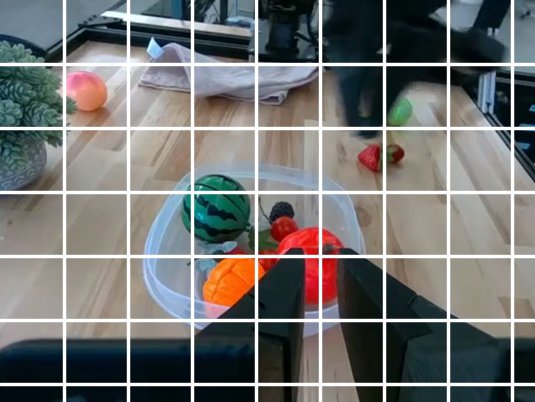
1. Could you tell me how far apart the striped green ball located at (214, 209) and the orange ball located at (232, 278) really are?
7.2cm
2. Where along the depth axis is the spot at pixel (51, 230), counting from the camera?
35.3cm
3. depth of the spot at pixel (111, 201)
38.9cm
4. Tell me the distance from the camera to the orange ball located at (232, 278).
26.9cm
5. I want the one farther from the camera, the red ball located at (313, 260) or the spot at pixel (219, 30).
the spot at pixel (219, 30)
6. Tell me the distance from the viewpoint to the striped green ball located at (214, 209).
31.7cm
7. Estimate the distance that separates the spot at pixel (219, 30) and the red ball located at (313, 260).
66.8cm
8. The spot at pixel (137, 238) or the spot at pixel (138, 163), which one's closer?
the spot at pixel (137, 238)
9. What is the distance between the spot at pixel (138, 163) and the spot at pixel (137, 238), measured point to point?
12.3cm
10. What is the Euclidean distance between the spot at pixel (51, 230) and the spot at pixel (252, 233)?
18.9cm
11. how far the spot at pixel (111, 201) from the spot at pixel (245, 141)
18.9cm
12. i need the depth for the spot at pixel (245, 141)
49.5cm
